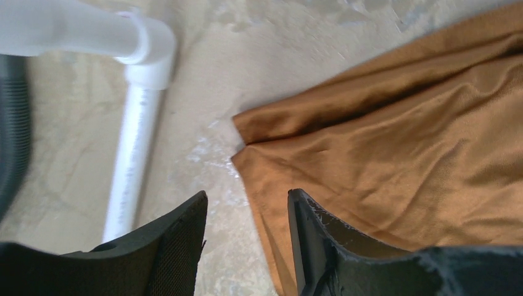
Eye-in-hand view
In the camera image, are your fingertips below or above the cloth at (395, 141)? The fingertips appear below the cloth at (395, 141) in the camera image.
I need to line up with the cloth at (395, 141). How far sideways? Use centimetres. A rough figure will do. 10 cm to the right.
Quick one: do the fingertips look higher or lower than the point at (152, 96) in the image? In the image, the fingertips appear lower than the point at (152, 96).
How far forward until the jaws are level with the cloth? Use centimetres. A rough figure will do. Roughly 6 cm ahead of the tips.
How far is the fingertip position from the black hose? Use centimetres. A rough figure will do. That's about 26 cm.
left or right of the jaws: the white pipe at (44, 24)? Left, I think.
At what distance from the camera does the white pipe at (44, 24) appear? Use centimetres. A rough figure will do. 11 cm or so.
